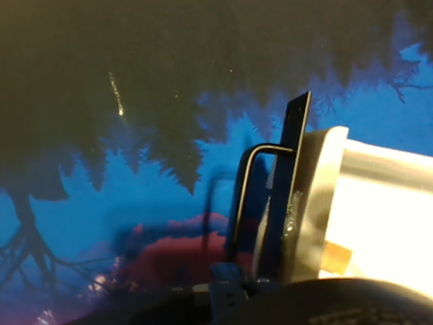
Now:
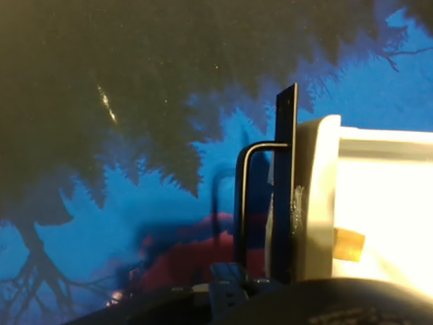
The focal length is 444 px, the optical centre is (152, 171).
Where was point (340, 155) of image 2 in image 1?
[341, 170]
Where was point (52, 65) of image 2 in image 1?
[71, 44]
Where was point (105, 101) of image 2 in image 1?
[115, 89]
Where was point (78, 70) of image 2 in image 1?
[95, 52]
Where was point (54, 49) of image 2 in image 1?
[75, 28]
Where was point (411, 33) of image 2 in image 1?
[422, 69]
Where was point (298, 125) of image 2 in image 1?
[306, 133]
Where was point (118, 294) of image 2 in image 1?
[101, 278]
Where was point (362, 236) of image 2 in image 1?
[349, 251]
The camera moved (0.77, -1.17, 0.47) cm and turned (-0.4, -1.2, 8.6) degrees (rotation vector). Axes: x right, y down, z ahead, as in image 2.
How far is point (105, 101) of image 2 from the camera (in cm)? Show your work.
Match in image 1: (115, 89)
Lens distortion: small
Corrected for the turn = (115, 89) rotated by (0.4, 1.2, -8.6) degrees = (112, 92)
Parallax in y = 92 - 101 = -9 px, too small to triangulate
Depth ≈ 41.4 cm
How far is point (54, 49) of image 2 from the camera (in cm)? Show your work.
Match in image 1: (75, 28)
Lens distortion: small
Corrected for the turn = (75, 28) rotated by (0.4, 1.2, -8.6) degrees = (64, 38)
Parallax in y = 38 - 49 = -11 px
Pixels from centre = 38 - 171 = -133 px
Depth = (focal length * move down - pixels from centre * move ahead) / parallax = (444 * (-1.17) - (-133) * 0.47) / (-11) = (-519.48 - (-62.51)) / (-11) = -456.97 / (-11) = 41.5 cm
